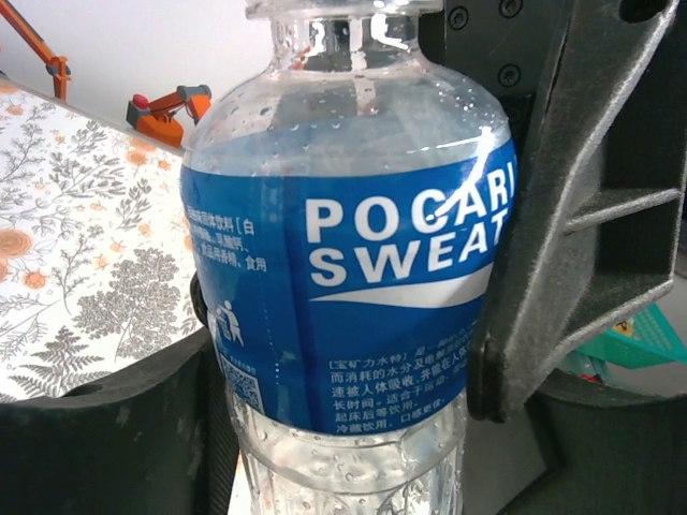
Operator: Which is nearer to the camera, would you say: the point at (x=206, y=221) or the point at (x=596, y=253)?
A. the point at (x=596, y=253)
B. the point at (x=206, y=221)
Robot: B
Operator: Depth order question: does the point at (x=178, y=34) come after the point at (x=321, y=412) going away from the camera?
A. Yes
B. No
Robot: A
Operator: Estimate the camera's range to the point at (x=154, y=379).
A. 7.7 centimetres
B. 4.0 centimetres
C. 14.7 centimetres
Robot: A
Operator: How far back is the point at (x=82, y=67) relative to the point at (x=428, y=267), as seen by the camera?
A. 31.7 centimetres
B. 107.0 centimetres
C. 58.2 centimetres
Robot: C
